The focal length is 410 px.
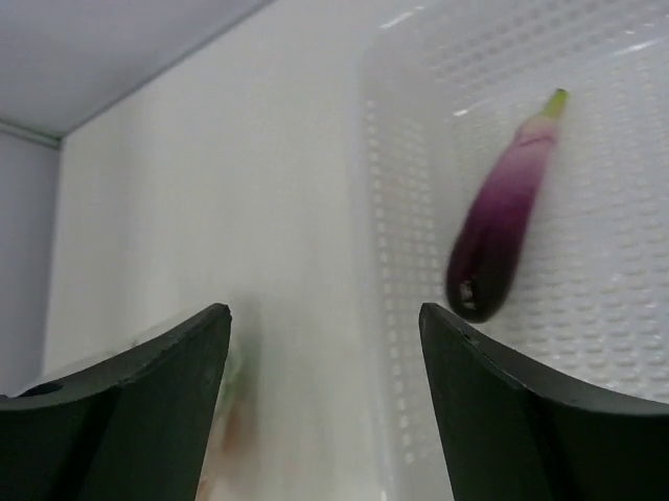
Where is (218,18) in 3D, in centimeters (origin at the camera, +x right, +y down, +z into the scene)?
(-15.4, -31.6, 54.2)

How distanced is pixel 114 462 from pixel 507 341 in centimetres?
28.2

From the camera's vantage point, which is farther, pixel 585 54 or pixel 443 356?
pixel 585 54

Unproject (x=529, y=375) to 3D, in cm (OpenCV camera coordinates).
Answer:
(3.9, 2.4, 8.2)

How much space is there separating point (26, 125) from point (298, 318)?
762 mm

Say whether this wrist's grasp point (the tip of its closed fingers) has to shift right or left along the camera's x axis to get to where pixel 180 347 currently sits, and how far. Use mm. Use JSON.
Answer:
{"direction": "left", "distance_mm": 34}

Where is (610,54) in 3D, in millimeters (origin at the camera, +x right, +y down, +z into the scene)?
(195, -140, 285)

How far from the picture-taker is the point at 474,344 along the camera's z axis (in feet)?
0.331

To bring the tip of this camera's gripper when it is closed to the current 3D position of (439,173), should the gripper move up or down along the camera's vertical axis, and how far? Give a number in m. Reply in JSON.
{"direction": "up", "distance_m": 0.087}

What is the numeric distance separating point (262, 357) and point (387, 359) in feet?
0.651

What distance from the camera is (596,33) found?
0.281 meters

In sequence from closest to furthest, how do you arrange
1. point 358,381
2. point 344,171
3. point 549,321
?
1. point 549,321
2. point 358,381
3. point 344,171

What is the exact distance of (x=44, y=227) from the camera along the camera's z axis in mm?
742

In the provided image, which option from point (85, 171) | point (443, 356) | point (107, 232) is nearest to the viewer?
point (443, 356)

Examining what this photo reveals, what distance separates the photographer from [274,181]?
446 millimetres

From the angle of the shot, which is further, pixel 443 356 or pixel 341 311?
pixel 341 311

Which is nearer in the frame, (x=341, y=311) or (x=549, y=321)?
(x=549, y=321)

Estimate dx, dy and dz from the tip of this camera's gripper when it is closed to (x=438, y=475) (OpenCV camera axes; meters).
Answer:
(0.072, 0.124, 0.115)

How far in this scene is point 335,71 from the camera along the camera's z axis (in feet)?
1.381

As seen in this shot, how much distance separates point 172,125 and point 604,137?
20.05 inches

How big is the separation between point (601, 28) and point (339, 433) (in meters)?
0.374

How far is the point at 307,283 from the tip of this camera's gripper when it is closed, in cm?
25.6

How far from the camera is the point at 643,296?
0.258 meters

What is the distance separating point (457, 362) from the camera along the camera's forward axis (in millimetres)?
106

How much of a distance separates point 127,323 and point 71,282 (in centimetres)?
18.0

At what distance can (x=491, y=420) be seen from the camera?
8.4 centimetres

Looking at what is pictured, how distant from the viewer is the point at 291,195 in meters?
0.430
